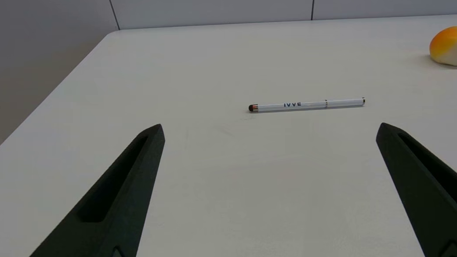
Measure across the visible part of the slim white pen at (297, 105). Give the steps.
Physical size ≈ 14.2 cm
Edges: (248, 108), (365, 101)
Size in the image = √((365 - 248)² + (108 - 101)²) = 117 px
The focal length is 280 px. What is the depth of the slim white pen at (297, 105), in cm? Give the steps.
Depth = focal length · physical size / size in the image = 280 · 14.2 / 117 = 34.0 cm
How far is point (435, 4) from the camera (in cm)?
58.6
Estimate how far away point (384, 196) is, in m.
0.242
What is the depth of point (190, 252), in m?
0.210
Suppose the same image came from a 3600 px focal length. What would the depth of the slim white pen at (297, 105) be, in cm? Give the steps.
Depth = focal length · physical size / size in the image = 3600 · 14.2 / 117 = 436.9 cm
